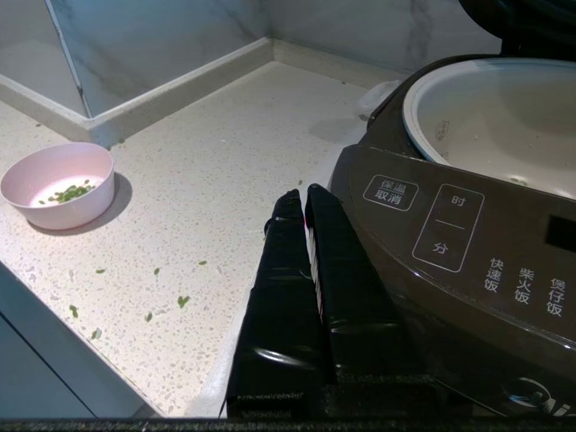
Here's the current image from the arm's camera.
Which one is closer to the lens, the bowl near 67,206 or the surface at 57,52, in this image?
bowl near 67,206
How far off is the counter near 166,340 from whoever took this picture, in centimetres? No need to be exact.
33
Estimate depth: the surface at 23,354. Give it in centimetres. No need to be exact.
61
How far would I have to move to get from the counter near 166,340 to the bowl near 67,206 in a straight line, in centimetres? No need to be exact.
18
How much farther from the viewer is the surface at 480,39 than the surface at 110,329, in centimetres? No need to be exact.
22
Where along the depth axis is the surface at 366,89, counting from the camera, in centimetres? No need to be exact.
68
From where this photo was taken, how far away is the surface at 128,138, in centimetres? No need to be exact.
56
